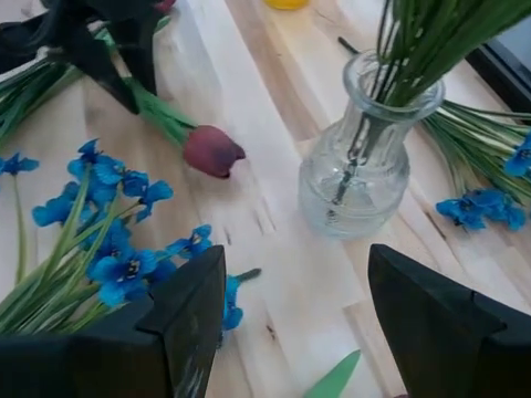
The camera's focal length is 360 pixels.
Given the gripper's current pointing direction, how far ahead of the fingertips is the dark maroon tulip bud?
(a) 0.175 metres (b) 0.381 metres (c) 0.830 metres
Answer: (a)
How far to the left or right of where the gripper is pointing is the dark maroon tulip bud?
(a) right by 0.050 metres (b) left by 0.050 metres
Answer: (b)
